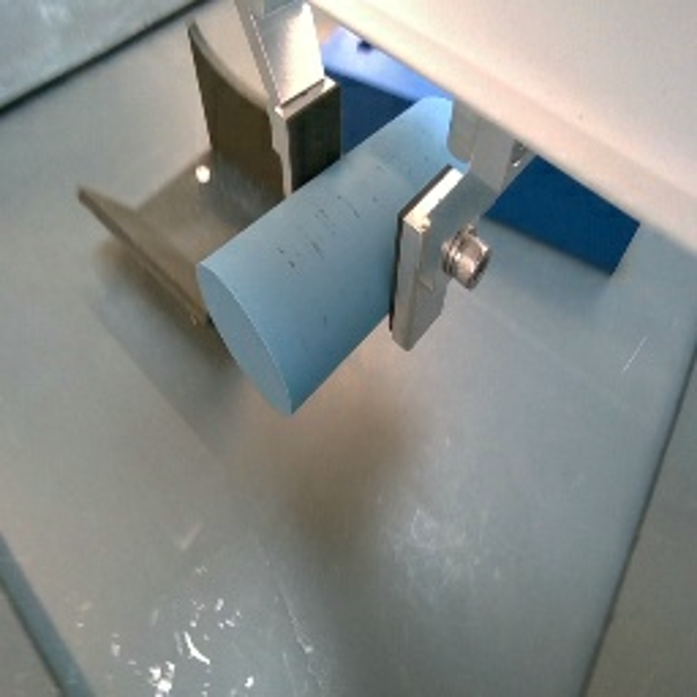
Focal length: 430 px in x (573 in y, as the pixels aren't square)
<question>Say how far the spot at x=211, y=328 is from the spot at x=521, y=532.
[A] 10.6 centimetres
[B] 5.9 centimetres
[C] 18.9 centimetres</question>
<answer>C</answer>
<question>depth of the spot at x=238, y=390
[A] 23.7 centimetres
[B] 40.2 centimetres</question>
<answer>A</answer>
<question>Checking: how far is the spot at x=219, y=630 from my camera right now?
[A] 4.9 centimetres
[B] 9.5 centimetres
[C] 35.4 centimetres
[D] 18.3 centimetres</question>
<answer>D</answer>
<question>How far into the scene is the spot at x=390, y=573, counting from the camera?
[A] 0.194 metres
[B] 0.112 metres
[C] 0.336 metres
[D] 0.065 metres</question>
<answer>A</answer>
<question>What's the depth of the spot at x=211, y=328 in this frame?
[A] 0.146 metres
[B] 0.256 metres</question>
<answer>B</answer>
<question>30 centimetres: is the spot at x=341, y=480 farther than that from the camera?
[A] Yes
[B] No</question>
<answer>B</answer>
